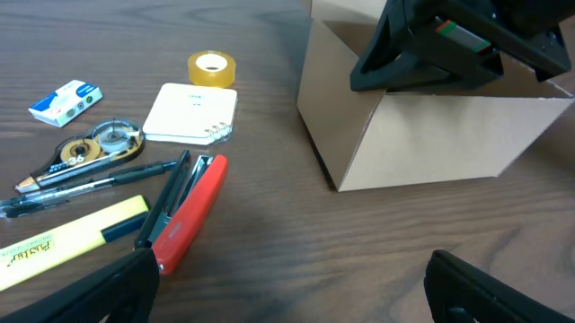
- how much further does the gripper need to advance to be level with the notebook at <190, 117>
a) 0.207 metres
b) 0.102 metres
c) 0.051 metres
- a) 0.207 metres
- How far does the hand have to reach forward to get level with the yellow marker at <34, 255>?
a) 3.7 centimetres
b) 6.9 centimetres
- b) 6.9 centimetres
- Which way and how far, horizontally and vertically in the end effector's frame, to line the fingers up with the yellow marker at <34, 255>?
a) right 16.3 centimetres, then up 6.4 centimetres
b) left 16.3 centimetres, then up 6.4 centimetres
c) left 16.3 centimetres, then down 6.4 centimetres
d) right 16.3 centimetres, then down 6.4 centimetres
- c) left 16.3 centimetres, then down 6.4 centimetres
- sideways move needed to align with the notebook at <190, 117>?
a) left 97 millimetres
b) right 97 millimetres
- a) left 97 millimetres
